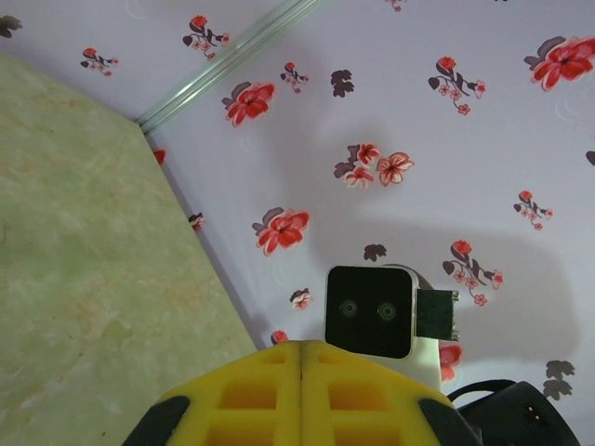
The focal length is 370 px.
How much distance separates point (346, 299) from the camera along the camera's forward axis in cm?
17.2

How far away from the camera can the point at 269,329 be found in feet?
2.33

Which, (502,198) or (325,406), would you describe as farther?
(502,198)

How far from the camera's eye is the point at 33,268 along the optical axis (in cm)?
34.0

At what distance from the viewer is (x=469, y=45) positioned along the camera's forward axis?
2.197 feet

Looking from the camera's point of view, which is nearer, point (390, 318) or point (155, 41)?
point (390, 318)

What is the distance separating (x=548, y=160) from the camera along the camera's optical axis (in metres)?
0.62

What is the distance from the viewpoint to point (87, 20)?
546 mm

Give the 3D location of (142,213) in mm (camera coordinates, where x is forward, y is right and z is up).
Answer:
(570, -242, 15)

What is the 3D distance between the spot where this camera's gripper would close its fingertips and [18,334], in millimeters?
309

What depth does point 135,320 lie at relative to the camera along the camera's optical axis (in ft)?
1.37

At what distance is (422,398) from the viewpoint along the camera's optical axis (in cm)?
6.3

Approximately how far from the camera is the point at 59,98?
550 millimetres

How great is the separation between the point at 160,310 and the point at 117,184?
0.21m

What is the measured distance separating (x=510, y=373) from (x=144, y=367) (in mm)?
572

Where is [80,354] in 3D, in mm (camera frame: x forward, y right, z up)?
(331, -199, -121)

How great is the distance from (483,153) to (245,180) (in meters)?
0.45

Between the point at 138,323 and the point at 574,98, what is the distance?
76.4 cm

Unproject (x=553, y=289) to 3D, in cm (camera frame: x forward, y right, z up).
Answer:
(60.0, 42.5, -11.1)

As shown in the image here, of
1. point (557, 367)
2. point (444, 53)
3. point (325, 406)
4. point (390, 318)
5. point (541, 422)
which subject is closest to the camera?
point (325, 406)

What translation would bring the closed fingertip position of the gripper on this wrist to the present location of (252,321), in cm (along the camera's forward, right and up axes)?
(62.3, -9.0, -16.4)

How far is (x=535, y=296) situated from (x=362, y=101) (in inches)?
18.18

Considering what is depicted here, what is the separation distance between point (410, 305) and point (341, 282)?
0.107ft

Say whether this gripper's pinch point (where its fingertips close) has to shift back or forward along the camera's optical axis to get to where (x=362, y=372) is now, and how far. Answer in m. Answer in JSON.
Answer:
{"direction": "back", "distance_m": 0.023}

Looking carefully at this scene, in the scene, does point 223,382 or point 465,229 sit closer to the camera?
point 223,382

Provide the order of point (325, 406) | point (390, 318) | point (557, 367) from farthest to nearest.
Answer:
point (557, 367), point (390, 318), point (325, 406)

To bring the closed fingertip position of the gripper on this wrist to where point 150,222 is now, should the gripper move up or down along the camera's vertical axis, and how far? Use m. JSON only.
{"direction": "up", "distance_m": 0.030}
